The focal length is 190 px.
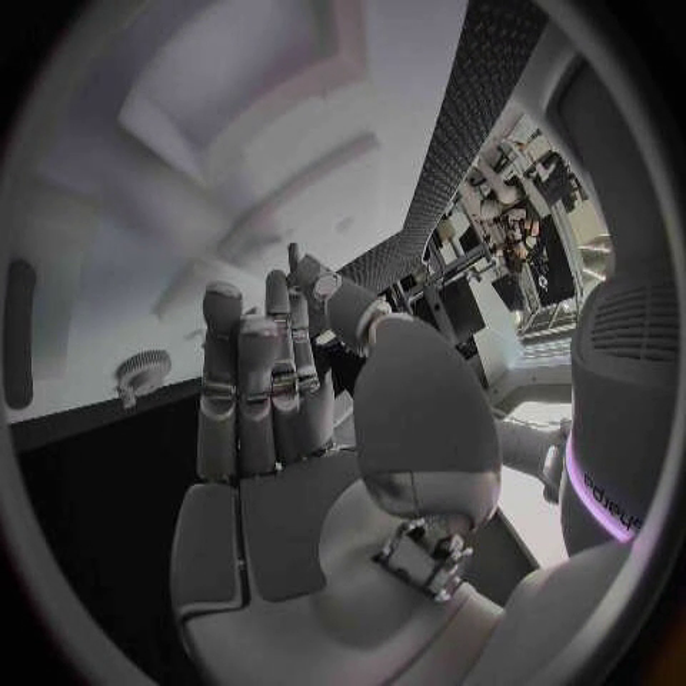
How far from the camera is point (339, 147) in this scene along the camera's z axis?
0.083m

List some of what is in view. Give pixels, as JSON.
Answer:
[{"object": "gear", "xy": [139, 375]}]

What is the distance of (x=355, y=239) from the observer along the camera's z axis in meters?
0.195

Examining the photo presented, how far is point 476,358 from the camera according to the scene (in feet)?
10.762

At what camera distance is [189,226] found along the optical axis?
0.073 metres

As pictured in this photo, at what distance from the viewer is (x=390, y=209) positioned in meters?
0.174

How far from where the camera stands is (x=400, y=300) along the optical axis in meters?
1.097

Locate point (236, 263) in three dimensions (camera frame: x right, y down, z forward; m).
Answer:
(-0.072, -0.045, 0.122)

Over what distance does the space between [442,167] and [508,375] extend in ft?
14.125

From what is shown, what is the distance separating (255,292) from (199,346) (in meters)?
0.099

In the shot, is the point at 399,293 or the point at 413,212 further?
the point at 399,293

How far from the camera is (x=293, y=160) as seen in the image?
78 millimetres

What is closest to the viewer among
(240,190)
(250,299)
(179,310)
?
(240,190)

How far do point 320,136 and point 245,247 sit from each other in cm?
7.3

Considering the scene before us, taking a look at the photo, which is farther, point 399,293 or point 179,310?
point 399,293

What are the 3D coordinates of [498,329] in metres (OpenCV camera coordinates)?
(2.979, -0.187, 2.834)

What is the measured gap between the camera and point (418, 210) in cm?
21.4

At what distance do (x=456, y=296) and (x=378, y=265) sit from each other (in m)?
1.046
